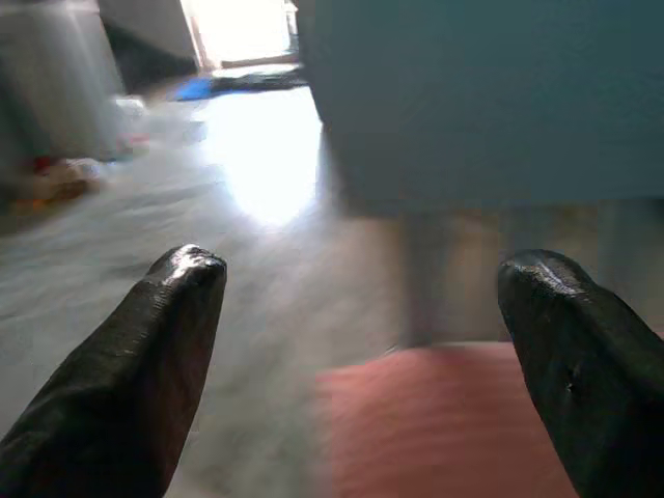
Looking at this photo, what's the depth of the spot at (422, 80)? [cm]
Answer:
30.1
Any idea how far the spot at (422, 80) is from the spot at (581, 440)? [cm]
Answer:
27.8
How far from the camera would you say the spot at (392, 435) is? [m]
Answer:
0.290
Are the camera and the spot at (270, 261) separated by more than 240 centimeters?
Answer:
No
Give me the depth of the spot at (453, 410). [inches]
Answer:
11.7
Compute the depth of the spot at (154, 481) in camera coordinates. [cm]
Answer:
6.8
